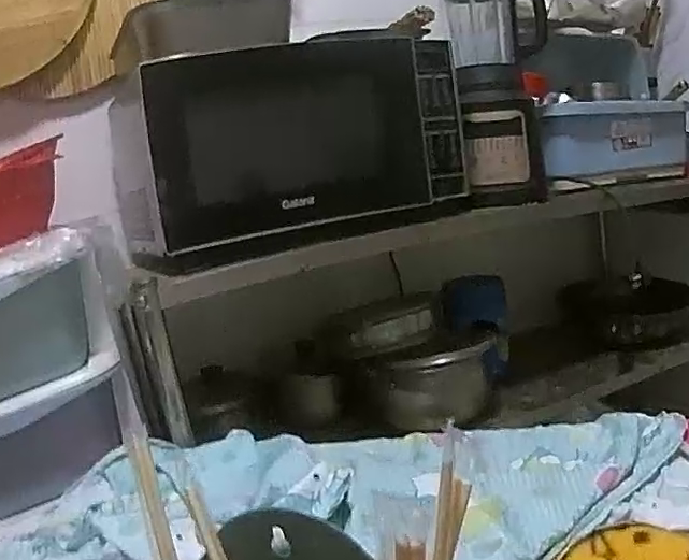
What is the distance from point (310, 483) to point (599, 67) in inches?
46.61

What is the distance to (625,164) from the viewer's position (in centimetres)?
123.3

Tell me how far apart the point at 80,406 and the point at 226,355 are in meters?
0.415

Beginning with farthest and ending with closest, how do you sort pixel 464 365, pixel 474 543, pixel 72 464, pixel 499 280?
pixel 499 280 > pixel 464 365 > pixel 72 464 > pixel 474 543

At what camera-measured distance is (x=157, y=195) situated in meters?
0.821

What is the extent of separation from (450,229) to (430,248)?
43.3 centimetres

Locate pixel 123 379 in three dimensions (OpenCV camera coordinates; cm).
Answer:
(-31.1, 12.7, 88.2)

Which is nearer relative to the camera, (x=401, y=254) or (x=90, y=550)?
(x=90, y=550)

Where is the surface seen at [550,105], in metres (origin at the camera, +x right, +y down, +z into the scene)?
(0.357, -0.328, 1.129)

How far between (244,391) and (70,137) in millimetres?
559

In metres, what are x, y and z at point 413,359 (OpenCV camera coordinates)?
(0.107, 0.123, 1.017)

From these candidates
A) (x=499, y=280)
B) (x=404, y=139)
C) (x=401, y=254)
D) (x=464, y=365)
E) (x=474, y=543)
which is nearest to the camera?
(x=474, y=543)

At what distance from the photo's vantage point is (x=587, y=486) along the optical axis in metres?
0.524

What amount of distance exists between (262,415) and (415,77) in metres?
0.625

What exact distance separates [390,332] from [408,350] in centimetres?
5.1

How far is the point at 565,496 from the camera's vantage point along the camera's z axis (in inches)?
20.37

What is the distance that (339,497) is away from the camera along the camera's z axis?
55.6 cm

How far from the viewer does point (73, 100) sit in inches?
42.79

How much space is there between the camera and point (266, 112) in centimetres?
86.2

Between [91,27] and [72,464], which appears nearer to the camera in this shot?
[72,464]

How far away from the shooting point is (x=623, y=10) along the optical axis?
1.336 meters

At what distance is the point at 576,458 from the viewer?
60.7cm

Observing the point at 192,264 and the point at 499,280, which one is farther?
the point at 499,280
